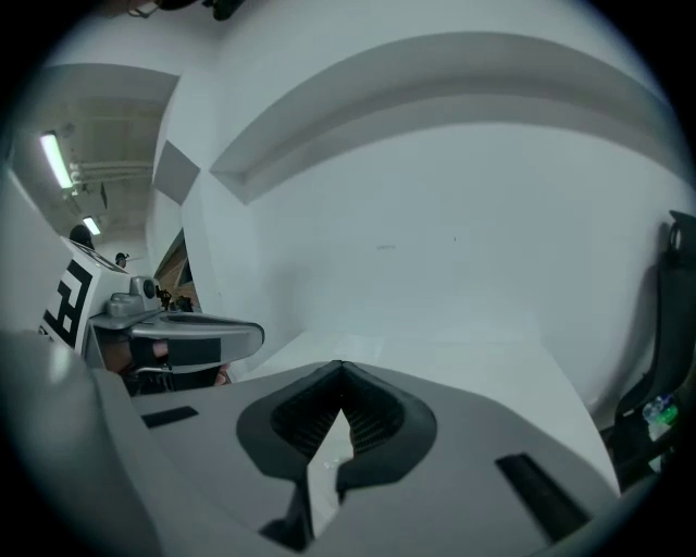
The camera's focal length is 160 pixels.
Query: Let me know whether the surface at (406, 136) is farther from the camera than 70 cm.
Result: no
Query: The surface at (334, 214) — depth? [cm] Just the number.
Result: 46.2
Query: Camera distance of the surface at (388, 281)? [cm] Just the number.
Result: 44.0
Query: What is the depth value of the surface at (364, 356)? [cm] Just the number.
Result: 41.9
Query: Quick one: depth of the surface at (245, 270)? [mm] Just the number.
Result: 639
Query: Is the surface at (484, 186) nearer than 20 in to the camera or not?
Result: yes
